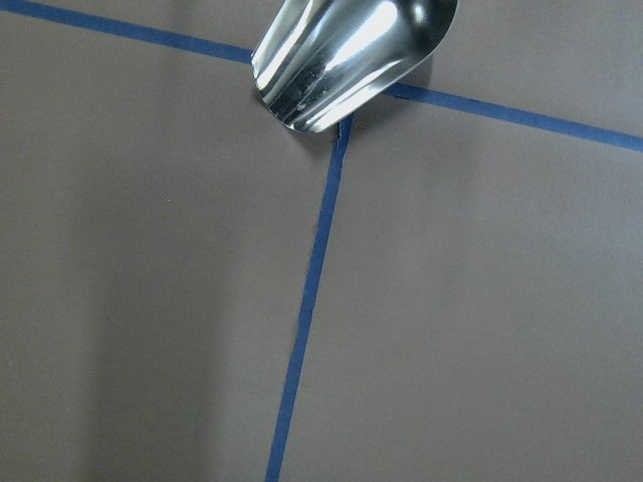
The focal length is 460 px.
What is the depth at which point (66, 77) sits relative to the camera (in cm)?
32.3

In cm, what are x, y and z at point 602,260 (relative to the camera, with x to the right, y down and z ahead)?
(21.4, 1.6, 35.4)

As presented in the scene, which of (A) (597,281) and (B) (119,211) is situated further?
(A) (597,281)

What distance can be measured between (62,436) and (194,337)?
122mm

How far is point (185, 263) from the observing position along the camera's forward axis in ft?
1.108

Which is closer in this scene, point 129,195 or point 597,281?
point 129,195

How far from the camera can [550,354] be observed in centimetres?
35.8

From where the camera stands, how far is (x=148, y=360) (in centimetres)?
34.1

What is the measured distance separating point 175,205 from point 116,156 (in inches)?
2.10

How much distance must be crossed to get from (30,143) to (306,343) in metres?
0.243

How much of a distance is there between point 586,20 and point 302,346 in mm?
320

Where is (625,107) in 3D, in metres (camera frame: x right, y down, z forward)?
(0.227, -0.099, 0.347)

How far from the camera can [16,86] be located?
322mm

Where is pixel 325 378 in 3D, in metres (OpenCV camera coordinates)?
(0.002, 0.104, 0.349)

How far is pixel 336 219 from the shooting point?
34.1 centimetres

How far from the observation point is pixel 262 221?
1.110 ft

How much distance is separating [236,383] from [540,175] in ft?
0.900

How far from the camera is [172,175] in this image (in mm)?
332

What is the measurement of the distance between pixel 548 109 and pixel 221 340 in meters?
0.296

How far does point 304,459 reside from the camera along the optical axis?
0.353 meters
